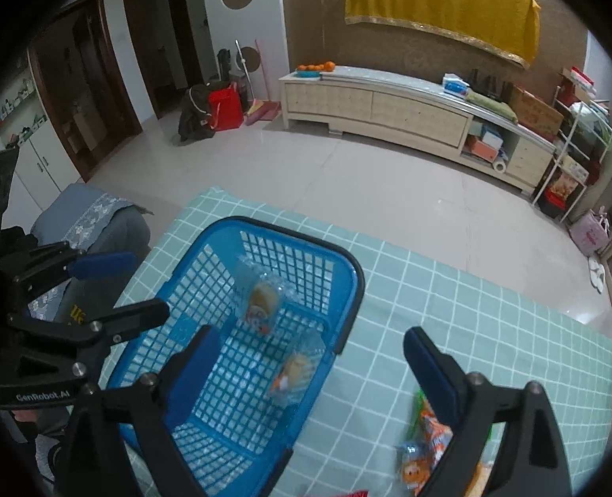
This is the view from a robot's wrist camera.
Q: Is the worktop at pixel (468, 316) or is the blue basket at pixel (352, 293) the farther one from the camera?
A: worktop
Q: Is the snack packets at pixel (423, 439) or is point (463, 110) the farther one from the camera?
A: point (463, 110)
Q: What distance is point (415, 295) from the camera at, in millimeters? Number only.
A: 313
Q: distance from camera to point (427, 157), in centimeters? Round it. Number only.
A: 124
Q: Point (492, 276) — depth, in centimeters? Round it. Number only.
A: 79
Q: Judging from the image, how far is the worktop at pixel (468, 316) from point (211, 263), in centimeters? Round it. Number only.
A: 35
